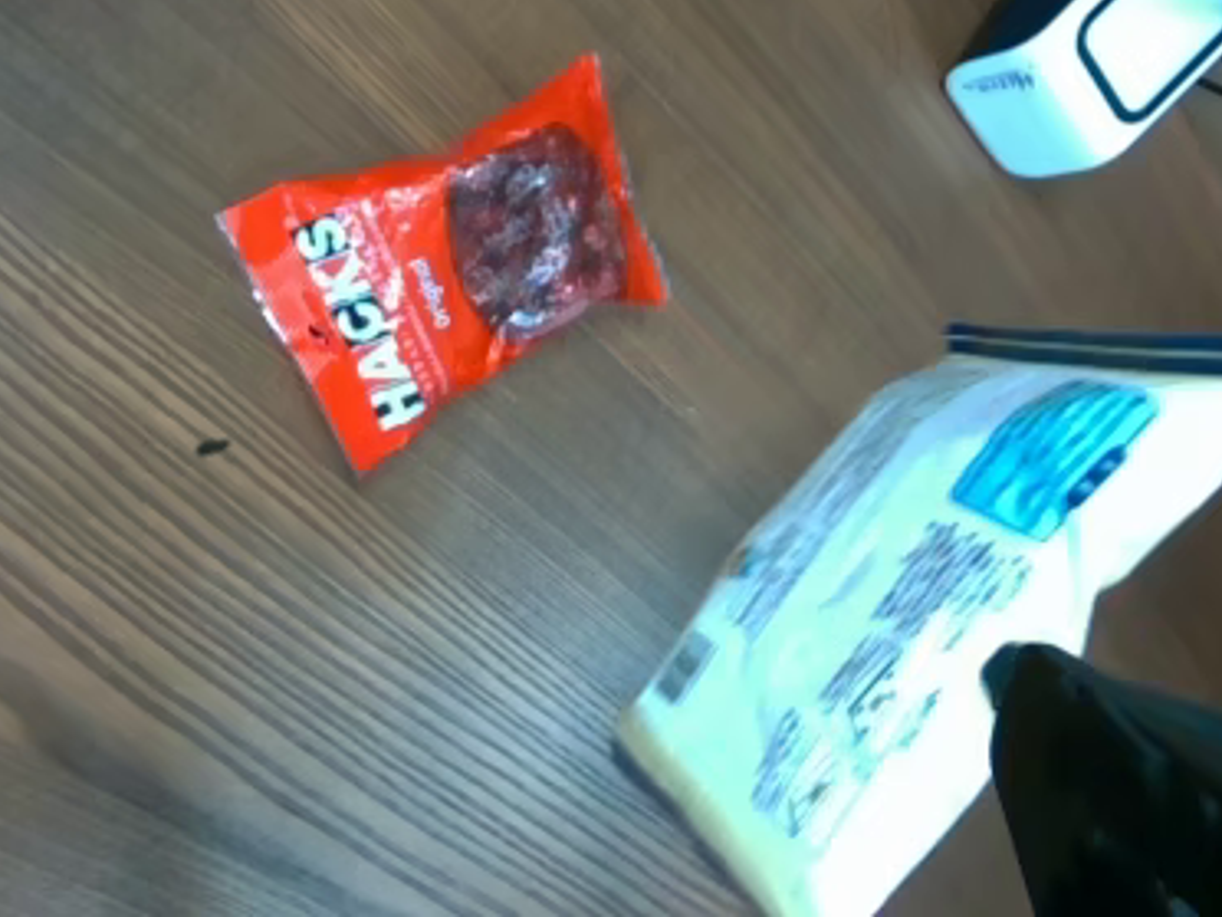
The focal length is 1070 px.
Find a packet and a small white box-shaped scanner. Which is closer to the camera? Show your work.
Packet: pixel (431, 258), depth ≈ 41.0 cm
Small white box-shaped scanner: pixel (1115, 18), depth ≈ 51.8 cm
Comparison: 41.0 < 51.8
Closer: packet
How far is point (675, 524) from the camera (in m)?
0.51
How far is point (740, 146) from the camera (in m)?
0.51
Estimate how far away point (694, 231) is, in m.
0.50
